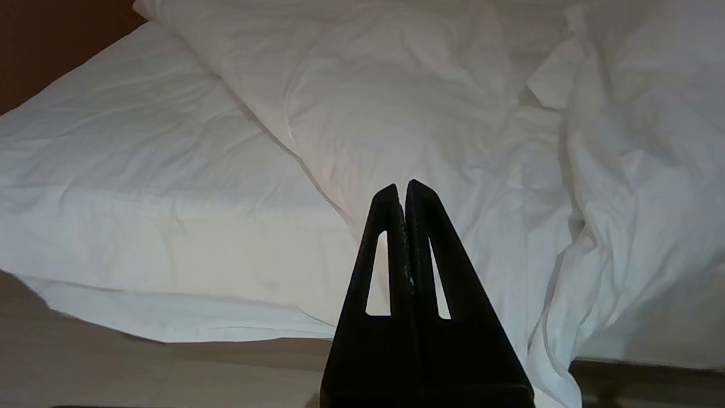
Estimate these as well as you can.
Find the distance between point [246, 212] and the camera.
Approximately 48.3 cm.
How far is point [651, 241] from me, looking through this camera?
It's about 35.3 cm away.
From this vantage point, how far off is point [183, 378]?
It's 86.1 cm away.
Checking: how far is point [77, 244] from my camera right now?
I'd estimate 56.7 cm.
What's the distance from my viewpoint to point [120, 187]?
Roughly 51.1 cm from the viewpoint.
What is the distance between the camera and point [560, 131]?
48.1 cm or so.
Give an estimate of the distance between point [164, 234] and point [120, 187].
Around 8.0 cm.
